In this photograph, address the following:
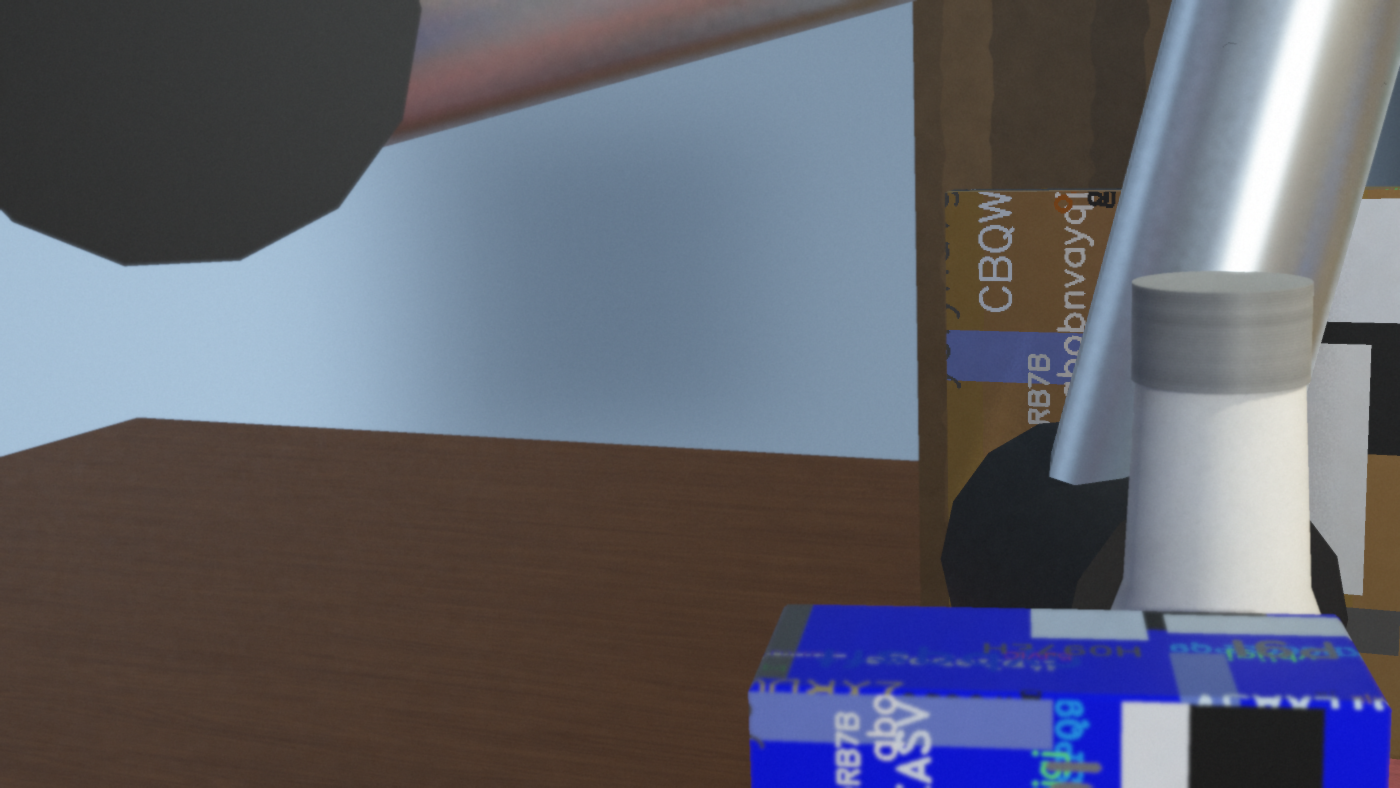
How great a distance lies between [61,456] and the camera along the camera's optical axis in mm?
5669

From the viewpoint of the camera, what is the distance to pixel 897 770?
9.73 inches

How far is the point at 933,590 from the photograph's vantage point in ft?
12.04

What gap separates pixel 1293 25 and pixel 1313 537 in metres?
0.14

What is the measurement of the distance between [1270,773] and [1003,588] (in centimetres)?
25.6

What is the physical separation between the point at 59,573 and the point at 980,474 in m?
4.13

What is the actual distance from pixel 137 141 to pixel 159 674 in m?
3.45

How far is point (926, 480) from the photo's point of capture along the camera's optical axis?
3.63m

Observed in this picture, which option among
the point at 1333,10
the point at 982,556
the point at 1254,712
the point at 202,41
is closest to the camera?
the point at 1254,712

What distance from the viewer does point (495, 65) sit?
1.095 ft

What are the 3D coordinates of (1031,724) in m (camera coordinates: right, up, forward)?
(0.046, -0.046, 0.242)

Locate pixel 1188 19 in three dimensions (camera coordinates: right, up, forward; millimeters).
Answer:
(133, 102, 476)

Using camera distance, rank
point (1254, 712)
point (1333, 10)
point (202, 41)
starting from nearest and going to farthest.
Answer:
point (1254, 712) < point (202, 41) < point (1333, 10)

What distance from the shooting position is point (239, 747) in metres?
3.13

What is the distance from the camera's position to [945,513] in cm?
362.9

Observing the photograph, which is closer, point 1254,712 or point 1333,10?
point 1254,712

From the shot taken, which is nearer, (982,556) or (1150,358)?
(1150,358)

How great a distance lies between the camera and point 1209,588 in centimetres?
29.6

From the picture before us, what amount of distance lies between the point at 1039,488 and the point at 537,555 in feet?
12.64

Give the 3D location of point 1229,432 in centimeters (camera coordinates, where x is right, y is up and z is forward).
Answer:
(8.8, -0.6, 29.2)

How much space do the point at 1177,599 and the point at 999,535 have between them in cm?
20.3

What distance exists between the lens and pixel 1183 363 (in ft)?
0.96
